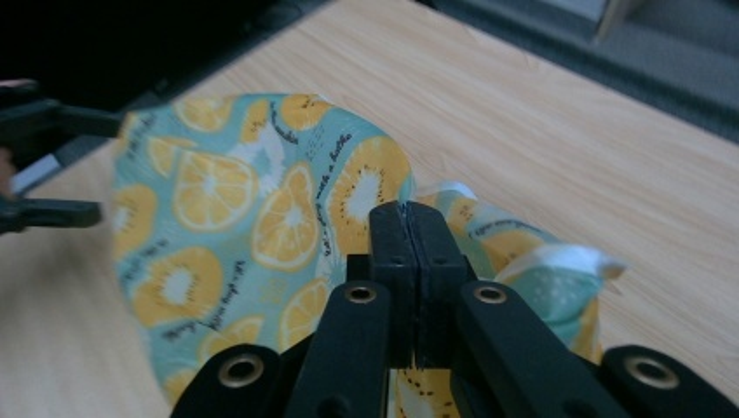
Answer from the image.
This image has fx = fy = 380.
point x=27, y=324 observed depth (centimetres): 33
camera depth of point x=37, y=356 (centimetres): 31
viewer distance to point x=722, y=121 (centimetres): 97
